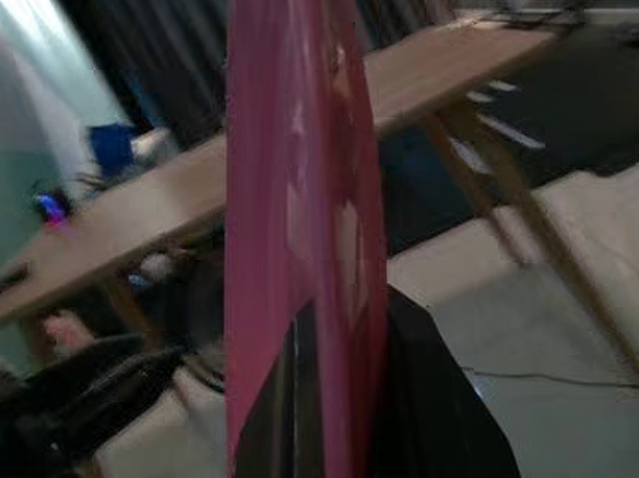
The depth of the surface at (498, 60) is 90.7 cm.
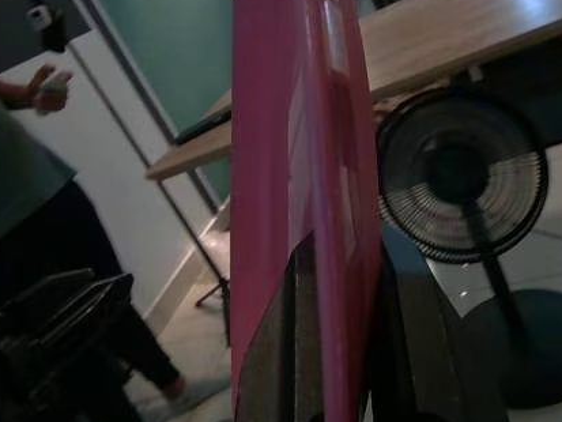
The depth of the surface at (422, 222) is 102.5 cm.
